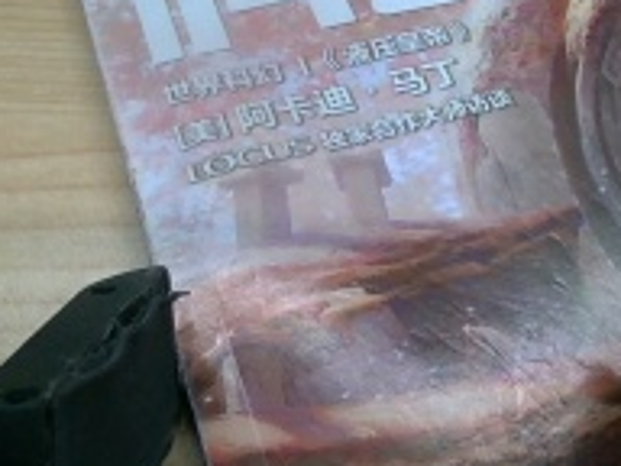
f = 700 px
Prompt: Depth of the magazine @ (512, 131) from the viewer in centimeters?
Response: 13.0

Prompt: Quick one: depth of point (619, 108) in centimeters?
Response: 13.4

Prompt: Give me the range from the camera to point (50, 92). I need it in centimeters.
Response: 13.7

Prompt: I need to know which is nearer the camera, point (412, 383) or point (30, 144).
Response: point (412, 383)

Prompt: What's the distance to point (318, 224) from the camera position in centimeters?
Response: 11.8

